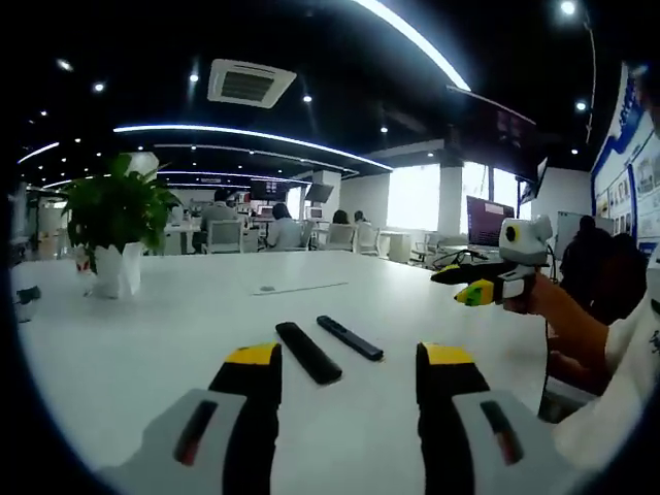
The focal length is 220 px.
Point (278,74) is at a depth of 5.4 ft.
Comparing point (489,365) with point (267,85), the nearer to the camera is point (489,365).
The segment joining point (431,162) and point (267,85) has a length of 14.1 ft.
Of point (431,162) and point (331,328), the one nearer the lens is point (331,328).
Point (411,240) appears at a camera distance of 17.0 ft.
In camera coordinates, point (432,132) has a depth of 11.5 ft.
